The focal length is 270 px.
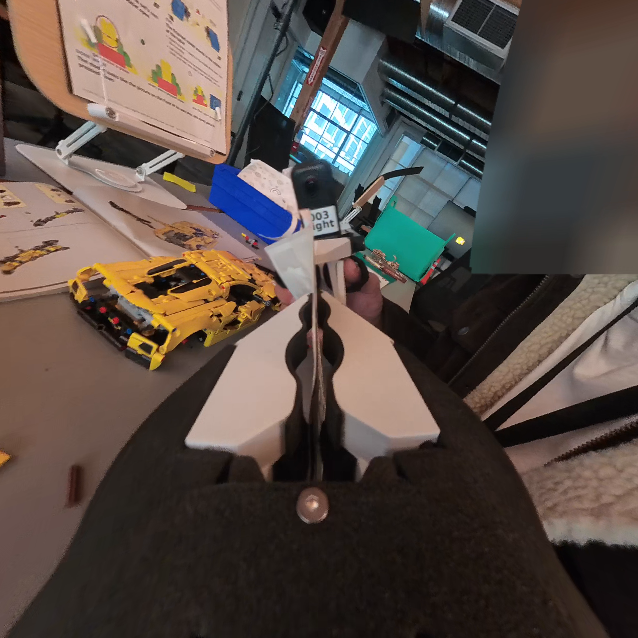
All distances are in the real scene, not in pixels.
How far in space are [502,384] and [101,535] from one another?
324 mm

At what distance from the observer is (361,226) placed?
302.2cm

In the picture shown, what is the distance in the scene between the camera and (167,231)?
460 mm

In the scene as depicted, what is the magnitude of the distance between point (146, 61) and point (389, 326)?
53.3 centimetres

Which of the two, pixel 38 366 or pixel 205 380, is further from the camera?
pixel 38 366

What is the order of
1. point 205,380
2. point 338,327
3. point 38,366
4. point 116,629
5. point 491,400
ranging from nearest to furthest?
1. point 116,629
2. point 205,380
3. point 338,327
4. point 38,366
5. point 491,400

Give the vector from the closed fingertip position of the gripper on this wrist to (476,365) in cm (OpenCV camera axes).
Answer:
(17.0, 6.4, 13.6)

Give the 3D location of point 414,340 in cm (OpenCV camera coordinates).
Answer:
(14.6, 3.2, 40.6)

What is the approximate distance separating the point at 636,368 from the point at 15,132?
298.8cm

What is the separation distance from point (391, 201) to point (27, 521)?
1.718 m

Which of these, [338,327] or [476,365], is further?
[476,365]

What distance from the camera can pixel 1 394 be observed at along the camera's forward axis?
0.594 feet

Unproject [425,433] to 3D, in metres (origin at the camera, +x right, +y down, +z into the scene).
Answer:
(0.026, 0.028, 0.066)

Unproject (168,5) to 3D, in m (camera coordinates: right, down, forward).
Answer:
(-0.231, -0.481, 0.411)

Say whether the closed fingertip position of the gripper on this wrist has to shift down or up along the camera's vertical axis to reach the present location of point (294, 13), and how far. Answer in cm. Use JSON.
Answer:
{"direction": "up", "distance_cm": 488.8}

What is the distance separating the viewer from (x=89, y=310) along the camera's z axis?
24.9cm

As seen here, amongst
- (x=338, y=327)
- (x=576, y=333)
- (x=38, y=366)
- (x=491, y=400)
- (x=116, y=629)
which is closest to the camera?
(x=116, y=629)

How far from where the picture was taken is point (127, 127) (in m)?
0.398

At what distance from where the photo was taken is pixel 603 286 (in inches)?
9.02

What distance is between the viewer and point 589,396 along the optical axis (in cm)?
21.5

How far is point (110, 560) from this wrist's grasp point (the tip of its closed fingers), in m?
0.126

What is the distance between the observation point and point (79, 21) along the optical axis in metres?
0.326

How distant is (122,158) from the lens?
2338mm

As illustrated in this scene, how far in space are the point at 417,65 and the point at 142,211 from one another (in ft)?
20.687

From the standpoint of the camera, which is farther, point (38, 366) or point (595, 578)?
point (38, 366)

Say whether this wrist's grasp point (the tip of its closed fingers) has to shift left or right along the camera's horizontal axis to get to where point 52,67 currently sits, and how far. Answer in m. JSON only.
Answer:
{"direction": "left", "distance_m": 0.317}

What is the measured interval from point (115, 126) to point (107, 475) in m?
0.518
